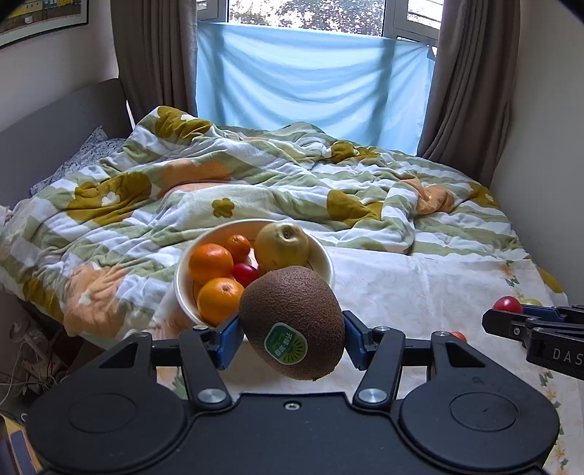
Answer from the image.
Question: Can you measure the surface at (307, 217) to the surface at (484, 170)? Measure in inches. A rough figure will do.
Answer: Somewhere around 45 in.

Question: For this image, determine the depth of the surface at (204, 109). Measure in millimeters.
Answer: Looks like 1366 mm.

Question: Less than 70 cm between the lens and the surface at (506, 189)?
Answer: no

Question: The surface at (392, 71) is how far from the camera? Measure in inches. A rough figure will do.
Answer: 45 in, roughly.

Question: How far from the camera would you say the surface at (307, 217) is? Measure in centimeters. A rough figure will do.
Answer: Maybe 77 cm.

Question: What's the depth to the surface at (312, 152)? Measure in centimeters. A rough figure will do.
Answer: It's 105 cm away.

